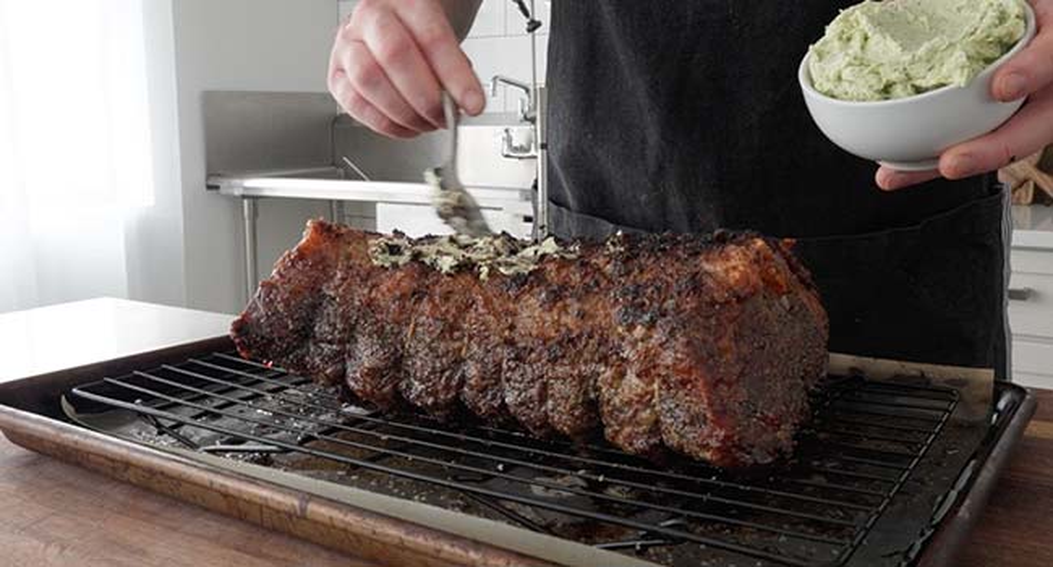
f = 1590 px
[INFO] the metal spoon distance from viewpoint (m): 1.20
[INFO] dist the stainless steel sink at column 387, row 166 to the metal spoon at column 452, row 188 (m): 1.72
